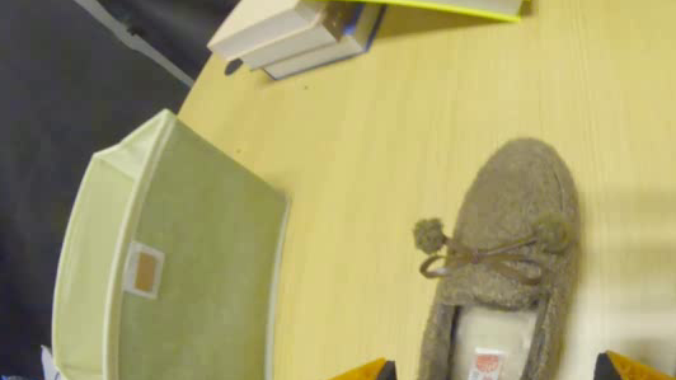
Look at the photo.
Query: How far does the surface at (x=616, y=332) lie from the point of view of this shot?
1) 20.2 cm
2) 11.3 cm
3) 6.4 cm
4) 3.6 cm
Result: 1
Query: Straight-line distance, the box near (x=173, y=287) to the surface at (x=292, y=323)?
1) 12.3 cm
2) 18.4 cm
3) 27.5 cm
4) 8.2 cm
Result: 1
Query: Q: distance between the surface at (x=220, y=78) and the surface at (x=348, y=261)?
1) 17.9 cm
2) 32.4 cm
3) 58.7 cm
4) 106.3 cm
Result: 3
Query: dist the surface at (x=616, y=332) to the surface at (x=337, y=167)?
1) 13.3 cm
2) 31.8 cm
3) 8.6 cm
4) 20.6 cm
Result: 2
